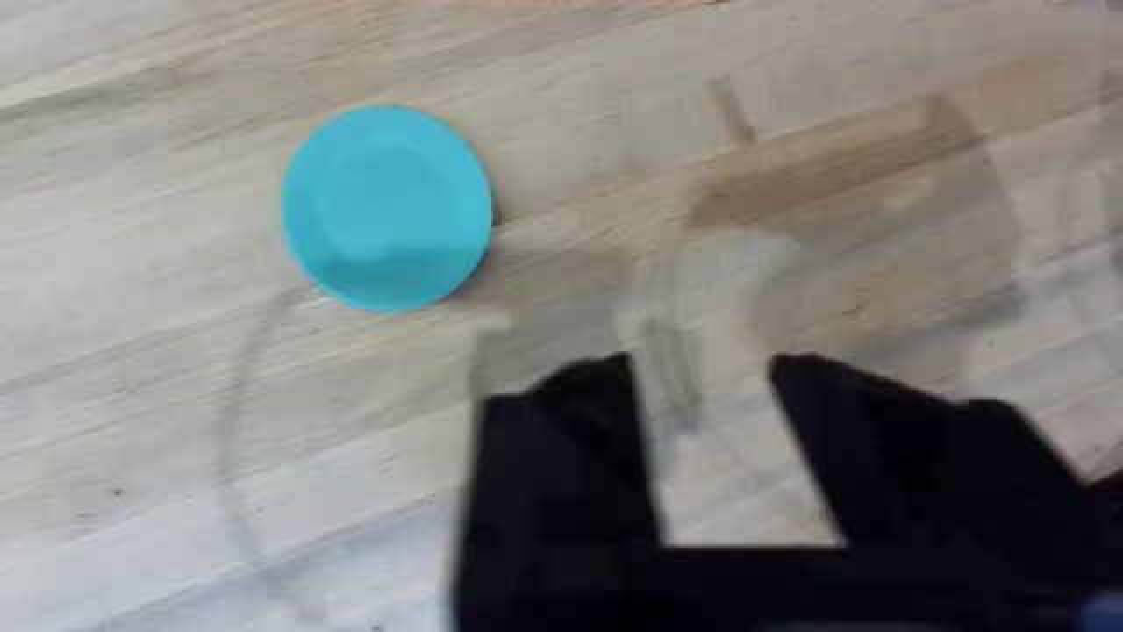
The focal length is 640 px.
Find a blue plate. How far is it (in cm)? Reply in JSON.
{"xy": [388, 192], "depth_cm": 36.3}
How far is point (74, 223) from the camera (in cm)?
34.4
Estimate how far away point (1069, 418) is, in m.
0.435
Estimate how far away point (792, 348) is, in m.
0.405
